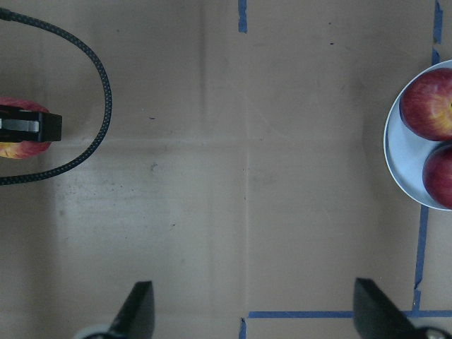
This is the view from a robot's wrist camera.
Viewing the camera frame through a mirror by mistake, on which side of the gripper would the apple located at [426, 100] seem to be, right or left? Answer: left
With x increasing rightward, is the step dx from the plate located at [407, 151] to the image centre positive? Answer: no
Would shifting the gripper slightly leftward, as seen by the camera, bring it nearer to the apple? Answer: no
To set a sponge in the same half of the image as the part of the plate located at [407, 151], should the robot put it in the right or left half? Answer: right
